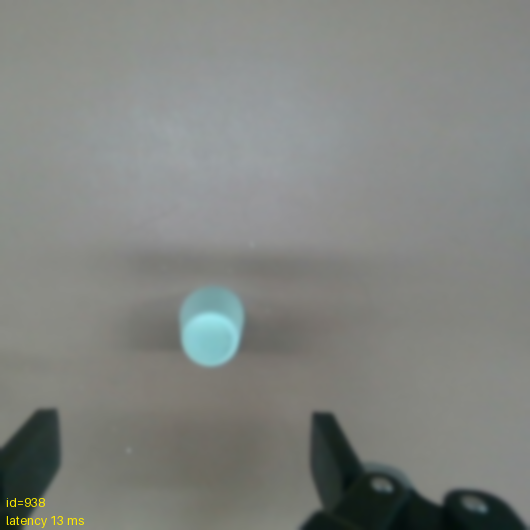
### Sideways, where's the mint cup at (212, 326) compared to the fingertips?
right by 0.3 in

